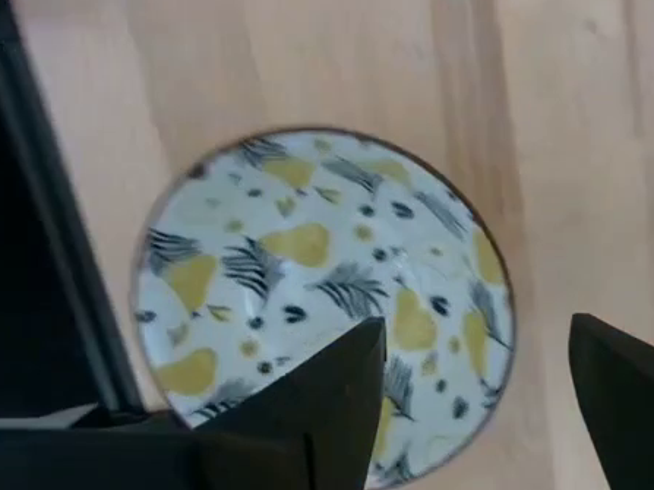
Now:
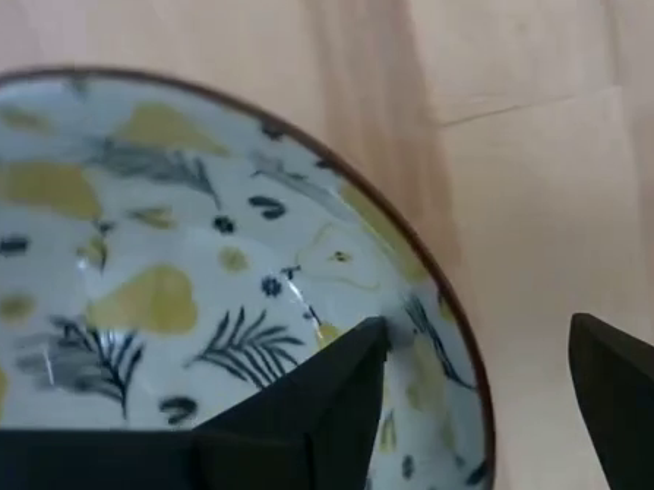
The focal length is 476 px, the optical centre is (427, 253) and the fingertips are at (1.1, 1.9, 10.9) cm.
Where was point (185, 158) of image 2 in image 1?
[377, 176]
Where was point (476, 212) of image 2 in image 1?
[538, 214]
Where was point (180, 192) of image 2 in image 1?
[356, 187]
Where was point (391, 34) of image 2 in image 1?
[493, 100]
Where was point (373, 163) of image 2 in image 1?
[474, 180]
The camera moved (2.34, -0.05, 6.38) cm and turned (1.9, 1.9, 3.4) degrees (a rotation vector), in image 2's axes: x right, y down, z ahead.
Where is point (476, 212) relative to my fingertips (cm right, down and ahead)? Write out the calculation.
Same point in image 1: (538, 214)
Lens distortion: small
Without the rotation = (538, 214) rotated by (-1.9, -1.9, -3.4) degrees = (519, 224)
Disparity in x = 519 − 476 = 43 px
Pixels from centre = 519 − 427 = 92 px
Depth = (focal length × move right − pixels from centre × move ahead) ÷ disparity = (476 × 2.34 − 92 × 6.38) ÷ 43 = (1113.84 − 586.96) ÷ 43 = 526.88 ÷ 43 = 12.3 cm
Right of the camera = (x − centre x) × depth ÷ focal length = (476 − 427) × 12.3 ÷ 476 = 1.3 cm
Down from the camera = (y − centre y) × depth ÷ focal length = (212 − 253) × 12.3 ÷ 476 = -1.1 cm
Offset = (right, down, depth) − fingertips = (1.3, -1.1, 12.3) − (1.1, 1.9, 10.9) = (0.2, -3.0, 1.4) cm
Between the fingers? no
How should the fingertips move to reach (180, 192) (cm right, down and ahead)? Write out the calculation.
Same point in image 1: (356, 187)
Lens distortion: small
Without the rotation = (356, 187) rotated by (-1.9, -1.9, -3.4) degrees = (337, 207)
Disparity in x = 337 − 180 = 157 px
Pixels from centre = 337 − 427 = -90 px
Depth = (focal length × move right − pixels from centre × move ahead) ÷ disparity = (476 × 2.34 − (-90) × 6.38) ÷ 157 = (1113.84 − (-574.2)) ÷ 157 = 1688.04 ÷ 157 = 10.8 cm
Right of the camera = (x − centre x) × depth ÷ focal length = (180 − 427) × 10.8 ÷ 476 = -5.6 cm
Down from the camera = (y − centre y) × depth ÷ focal length = (192 − 253) × 10.8 ÷ 476 = -1.4 cm
Offset = (right, down, depth) − fingertips = (-5.6, -1.4, 10.8) − (1.1, 1.9, 10.9) = (-6.7, -3.3, -0.1) cm
Between the fingers? no
